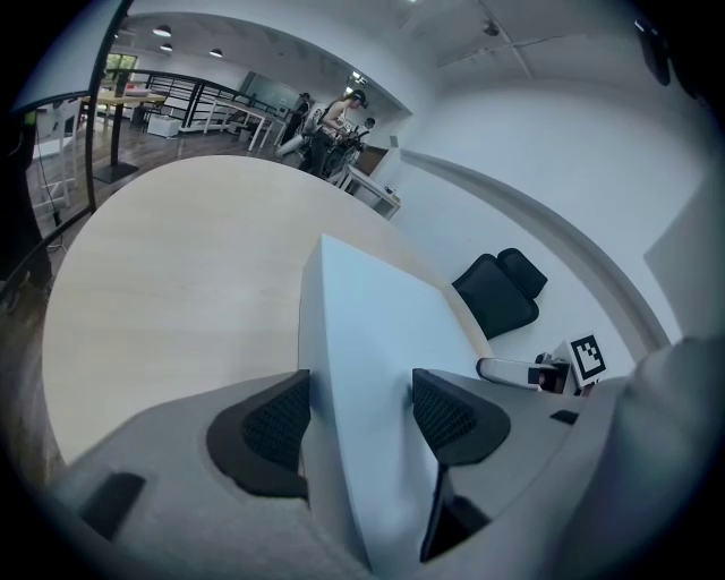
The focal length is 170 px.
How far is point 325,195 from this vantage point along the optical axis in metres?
0.51

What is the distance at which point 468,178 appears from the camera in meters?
1.36

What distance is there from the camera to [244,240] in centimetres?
19.0

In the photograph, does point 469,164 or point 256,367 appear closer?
point 256,367

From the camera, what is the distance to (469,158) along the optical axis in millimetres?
1222

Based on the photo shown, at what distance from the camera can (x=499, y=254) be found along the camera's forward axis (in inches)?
35.61

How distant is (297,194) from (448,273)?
4.254 feet

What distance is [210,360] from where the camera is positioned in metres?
0.10

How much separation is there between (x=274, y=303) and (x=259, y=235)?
0.12 meters

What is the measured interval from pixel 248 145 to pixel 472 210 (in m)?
4.25

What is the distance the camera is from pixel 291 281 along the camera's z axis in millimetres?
198

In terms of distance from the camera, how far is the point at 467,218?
129.5 cm

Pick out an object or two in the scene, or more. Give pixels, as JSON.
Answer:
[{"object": "folder", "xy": [363, 329]}]

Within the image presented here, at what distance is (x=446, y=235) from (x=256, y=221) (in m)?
1.58

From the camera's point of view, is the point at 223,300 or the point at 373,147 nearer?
the point at 223,300

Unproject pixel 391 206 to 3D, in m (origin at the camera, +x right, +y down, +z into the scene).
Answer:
(0.444, -1.124, 2.269)

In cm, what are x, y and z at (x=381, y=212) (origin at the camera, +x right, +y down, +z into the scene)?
(32.1, -111.5, 245.3)

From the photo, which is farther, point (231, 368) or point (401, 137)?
point (401, 137)
